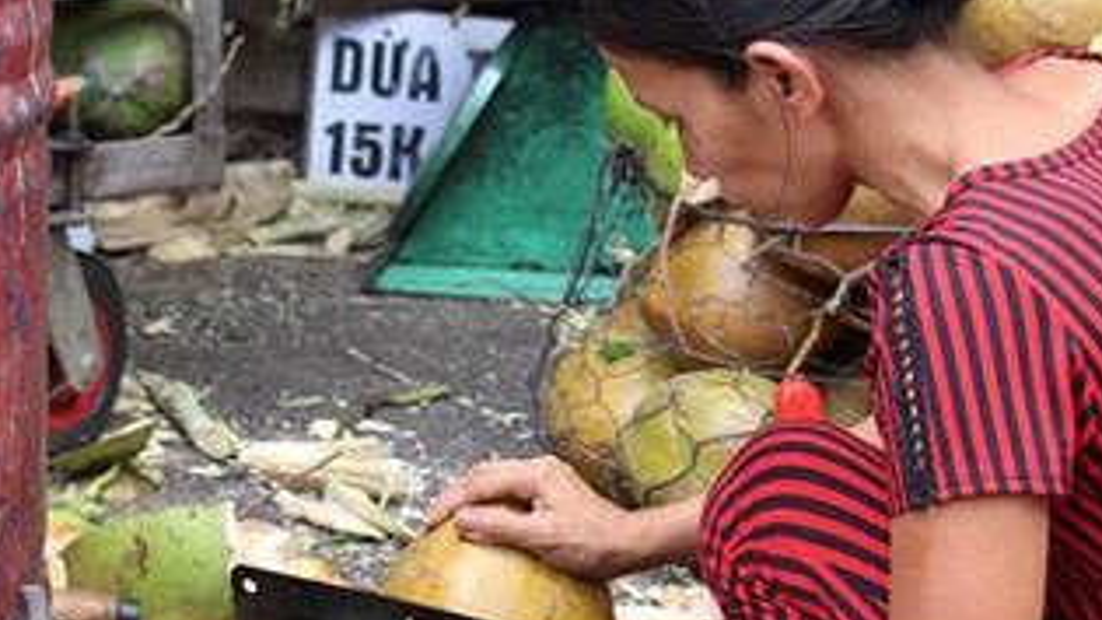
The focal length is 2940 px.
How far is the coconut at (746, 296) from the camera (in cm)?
379.7
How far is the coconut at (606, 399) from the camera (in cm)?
393.0
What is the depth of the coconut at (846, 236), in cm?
370.1
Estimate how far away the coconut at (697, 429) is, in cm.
373.6
